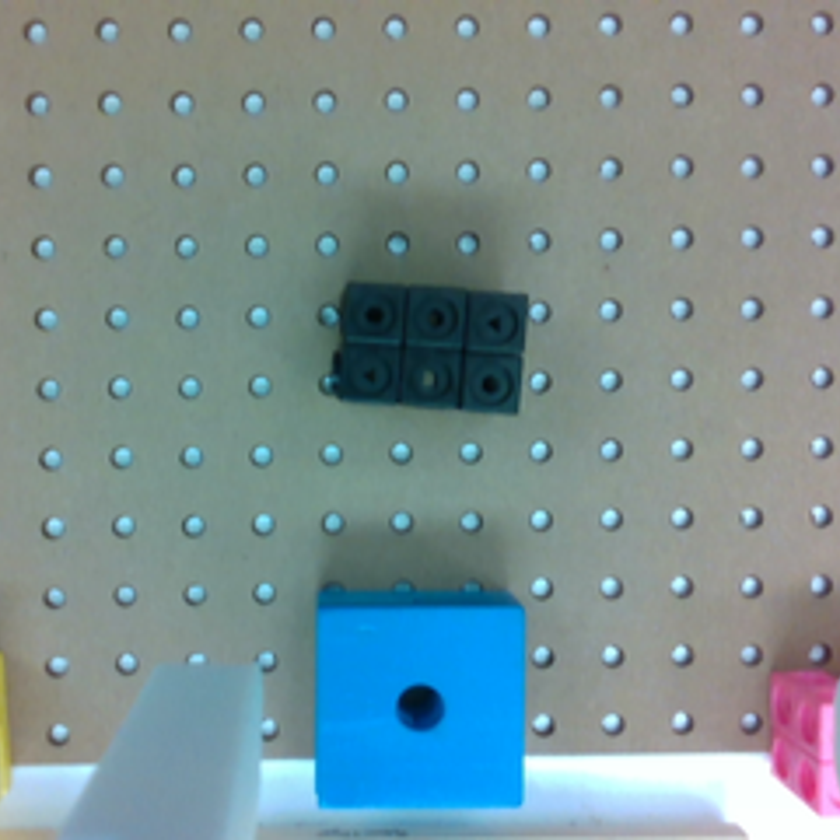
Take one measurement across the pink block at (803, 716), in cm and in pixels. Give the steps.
Actual size ≈ 2.8 cm
Edges: (803, 673), (803, 750)
Size in pixels = 750 - 673 = 77 px
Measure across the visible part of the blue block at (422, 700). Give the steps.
Actual size ≈ 6.9 cm
Edges: (316, 700), (523, 700)
Size in pixels = 523 - 316 = 207 px
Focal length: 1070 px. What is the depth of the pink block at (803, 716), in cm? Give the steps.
Distance from the camera = focal length · actual size / size in pixels = 1070 · 2.8 / 77 = 38.9 cm
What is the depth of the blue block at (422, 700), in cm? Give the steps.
Distance from the camera = focal length · actual size / size in pixels = 1070 · 6.9 / 207 = 35.7 cm
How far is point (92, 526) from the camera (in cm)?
38.7
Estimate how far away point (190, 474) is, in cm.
38.7
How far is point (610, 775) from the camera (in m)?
0.40
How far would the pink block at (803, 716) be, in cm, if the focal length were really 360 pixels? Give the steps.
Distance from the camera = focal length · actual size / size in pixels = 360 · 2.8 / 77 = 13.1 cm
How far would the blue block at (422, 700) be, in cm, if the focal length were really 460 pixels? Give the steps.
Distance from the camera = focal length · actual size / size in pixels = 460 · 6.9 / 207 = 15.3 cm
